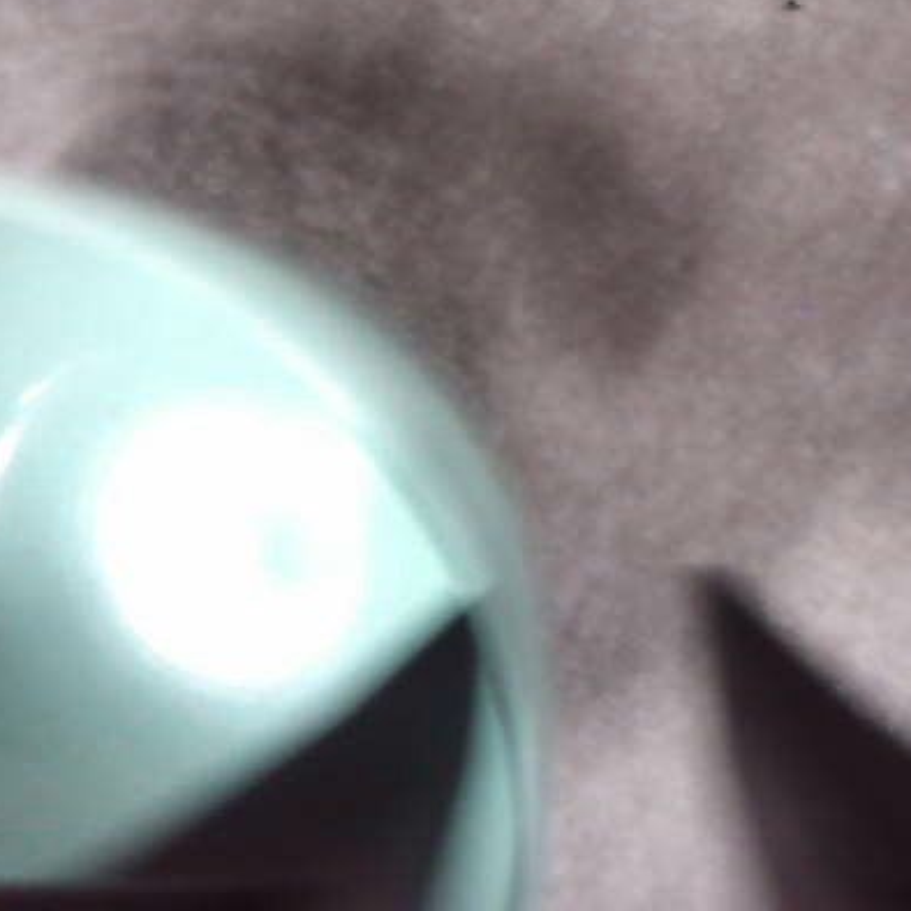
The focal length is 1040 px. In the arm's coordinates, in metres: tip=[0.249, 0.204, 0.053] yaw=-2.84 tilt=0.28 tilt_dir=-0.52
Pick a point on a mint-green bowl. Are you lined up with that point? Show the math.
Mint-green bowl: at (165, 505)
Where the gripper would land: (642, 519)
Offset right in the image ≈ -0.069 m
Offset up in the image ≈ 0.001 m
Image right, in the arm's axes = (cos(yaw), sin(yaw)) = (cos(-2.84), sin(-2.84)) = (-0.955, -0.297)
Image up, in the arm's axes = (-sin(yaw), cos(yaw)) = (0.297, -0.955)
Move = offset right × image right + offset up × image up = -0.069 × (-0.955, -0.297) + 0.001 × (0.297, -0.955) = (0.066, 0.020) m
Goal = tip + move = (0.249, 0.204) + (0.066, 0.020) = (0.315, 0.224) m
Length of the move = √(0.066² + 0.020²) = 0.069 m
Lined up (within 0.02 m)? 0.069 ≥ 0.02, so no
